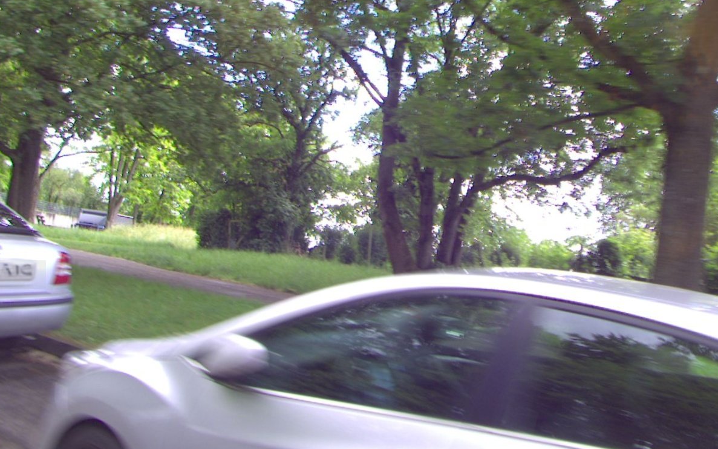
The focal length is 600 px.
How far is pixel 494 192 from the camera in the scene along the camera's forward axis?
17594 millimetres

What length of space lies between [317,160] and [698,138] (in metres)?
23.1

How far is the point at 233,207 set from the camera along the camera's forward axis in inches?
1284

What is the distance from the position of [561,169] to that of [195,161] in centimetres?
865

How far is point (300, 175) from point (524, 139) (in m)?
21.5

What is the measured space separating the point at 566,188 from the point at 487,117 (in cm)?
707

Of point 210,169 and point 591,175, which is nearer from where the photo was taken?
point 210,169

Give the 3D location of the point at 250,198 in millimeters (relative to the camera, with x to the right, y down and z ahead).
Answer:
(-4974, -1117, 28248)

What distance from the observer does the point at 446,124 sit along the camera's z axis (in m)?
8.26

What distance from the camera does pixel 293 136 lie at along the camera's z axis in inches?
1101

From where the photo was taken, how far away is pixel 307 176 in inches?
1078

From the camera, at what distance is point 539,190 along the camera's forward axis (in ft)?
47.2

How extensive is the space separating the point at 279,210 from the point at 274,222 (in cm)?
98

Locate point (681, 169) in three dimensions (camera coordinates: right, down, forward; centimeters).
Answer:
(292, -48, 520)

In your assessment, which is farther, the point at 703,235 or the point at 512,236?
the point at 512,236

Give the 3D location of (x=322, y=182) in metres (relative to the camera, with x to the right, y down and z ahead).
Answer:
(-1.74, -1.94, 29.15)

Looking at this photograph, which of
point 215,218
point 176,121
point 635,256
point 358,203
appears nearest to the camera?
point 176,121

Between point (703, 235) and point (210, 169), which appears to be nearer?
point (703, 235)

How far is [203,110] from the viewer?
1056 cm

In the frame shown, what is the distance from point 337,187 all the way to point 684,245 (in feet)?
98.4

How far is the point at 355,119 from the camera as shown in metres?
26.0

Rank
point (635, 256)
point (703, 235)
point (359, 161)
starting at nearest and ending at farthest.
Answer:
point (703, 235) < point (635, 256) < point (359, 161)

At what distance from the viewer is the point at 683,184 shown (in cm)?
519
